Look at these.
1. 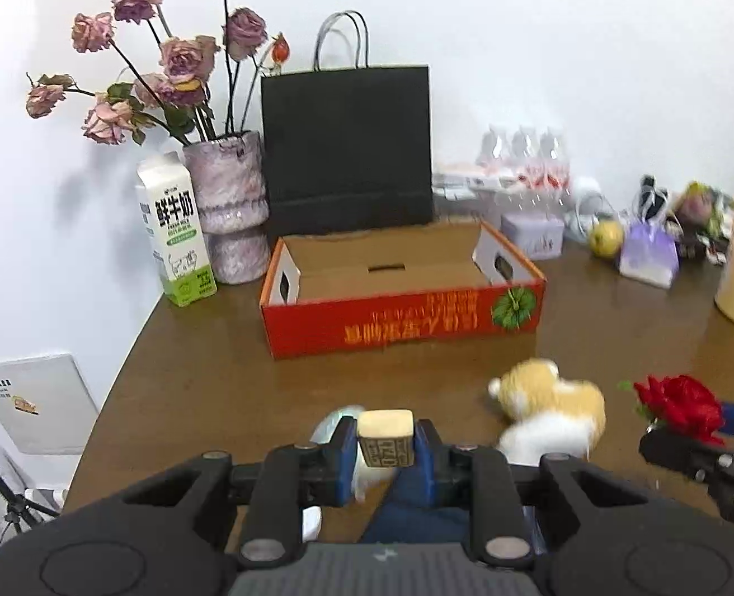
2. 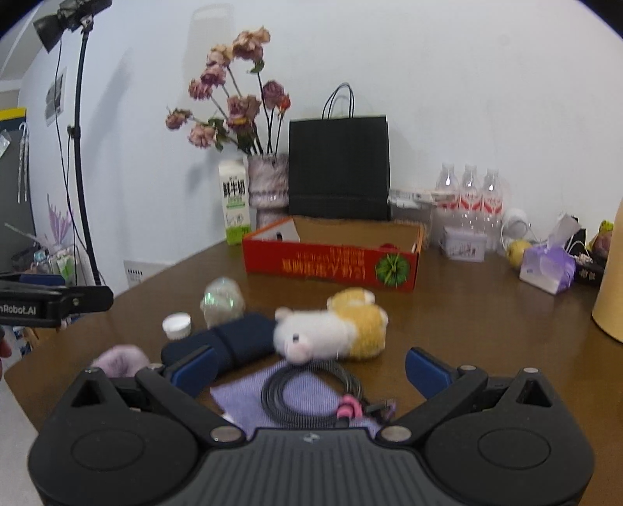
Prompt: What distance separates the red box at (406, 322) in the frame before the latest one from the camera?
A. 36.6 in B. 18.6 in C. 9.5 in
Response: B

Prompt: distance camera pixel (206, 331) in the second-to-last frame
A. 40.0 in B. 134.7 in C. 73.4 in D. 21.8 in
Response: D

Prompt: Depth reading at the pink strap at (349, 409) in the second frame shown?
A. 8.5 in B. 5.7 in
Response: A

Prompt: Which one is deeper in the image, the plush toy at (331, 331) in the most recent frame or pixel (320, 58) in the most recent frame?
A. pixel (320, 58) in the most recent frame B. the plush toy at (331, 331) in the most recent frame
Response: A

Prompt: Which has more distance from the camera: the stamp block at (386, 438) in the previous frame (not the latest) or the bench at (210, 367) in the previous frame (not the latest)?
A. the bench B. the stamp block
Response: A

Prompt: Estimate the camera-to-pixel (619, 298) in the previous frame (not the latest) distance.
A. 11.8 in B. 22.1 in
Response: B

